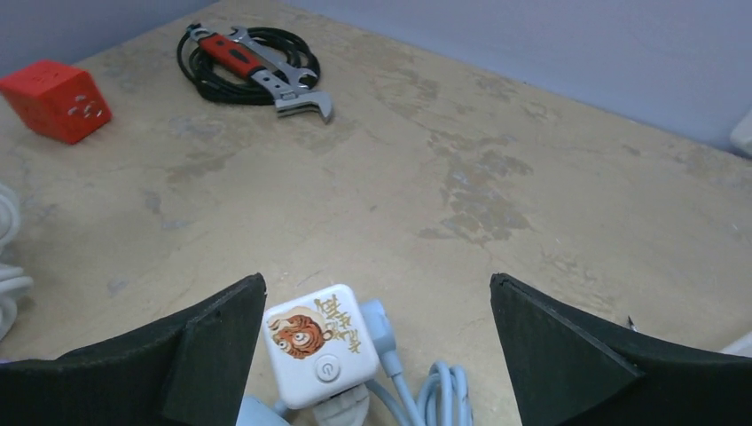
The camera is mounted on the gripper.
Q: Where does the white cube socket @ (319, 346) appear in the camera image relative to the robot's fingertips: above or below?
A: The white cube socket @ (319, 346) appears below the robot's fingertips in the camera image.
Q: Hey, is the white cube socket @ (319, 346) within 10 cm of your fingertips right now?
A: Yes.
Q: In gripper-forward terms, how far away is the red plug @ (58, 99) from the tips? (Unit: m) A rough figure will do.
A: Roughly 0.28 m.
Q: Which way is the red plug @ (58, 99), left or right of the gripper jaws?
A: Left, no doubt.
